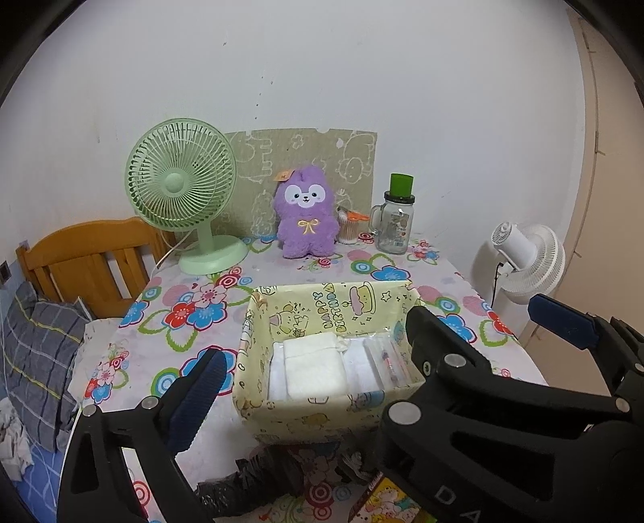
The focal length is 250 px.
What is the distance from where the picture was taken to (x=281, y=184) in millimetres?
549

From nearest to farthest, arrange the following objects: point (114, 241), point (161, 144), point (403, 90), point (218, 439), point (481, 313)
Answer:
point (218, 439) < point (161, 144) < point (481, 313) < point (403, 90) < point (114, 241)

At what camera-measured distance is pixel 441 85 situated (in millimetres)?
470

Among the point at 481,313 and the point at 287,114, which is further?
the point at 287,114

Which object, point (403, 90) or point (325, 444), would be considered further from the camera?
point (403, 90)

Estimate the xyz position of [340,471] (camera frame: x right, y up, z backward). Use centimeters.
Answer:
(1.5, -17.5, -17.9)

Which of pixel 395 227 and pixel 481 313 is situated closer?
pixel 481 313

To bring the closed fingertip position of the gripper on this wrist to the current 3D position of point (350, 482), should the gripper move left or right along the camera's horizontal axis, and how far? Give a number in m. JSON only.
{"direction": "right", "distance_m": 0.026}

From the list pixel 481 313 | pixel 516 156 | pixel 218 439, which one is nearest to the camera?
pixel 218 439

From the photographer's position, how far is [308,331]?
12.59 inches

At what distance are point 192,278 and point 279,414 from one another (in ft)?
1.359

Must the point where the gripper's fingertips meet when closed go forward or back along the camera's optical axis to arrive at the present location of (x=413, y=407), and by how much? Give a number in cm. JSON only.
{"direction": "back", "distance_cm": 7.7}

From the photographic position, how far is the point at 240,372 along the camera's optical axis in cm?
18.8

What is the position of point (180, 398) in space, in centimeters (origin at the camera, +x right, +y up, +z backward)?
(-5.2, -4.2, -7.1)

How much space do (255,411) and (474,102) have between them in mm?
877

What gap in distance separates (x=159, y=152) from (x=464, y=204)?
2.708 feet

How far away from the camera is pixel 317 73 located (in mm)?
444

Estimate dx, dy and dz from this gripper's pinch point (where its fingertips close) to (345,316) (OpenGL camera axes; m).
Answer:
(0.027, -0.010, -0.184)

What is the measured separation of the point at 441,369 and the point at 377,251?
0.550 m

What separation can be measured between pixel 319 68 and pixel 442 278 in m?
0.579

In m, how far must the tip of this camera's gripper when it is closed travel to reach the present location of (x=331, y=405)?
0.067

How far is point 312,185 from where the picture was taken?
21.48 inches

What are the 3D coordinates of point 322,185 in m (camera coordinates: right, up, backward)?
(-0.004, 0.225, -0.554)

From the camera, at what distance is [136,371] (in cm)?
27.1

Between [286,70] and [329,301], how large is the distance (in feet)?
1.822

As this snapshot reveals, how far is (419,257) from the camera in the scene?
57.3 cm

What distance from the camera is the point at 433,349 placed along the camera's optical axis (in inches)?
3.17
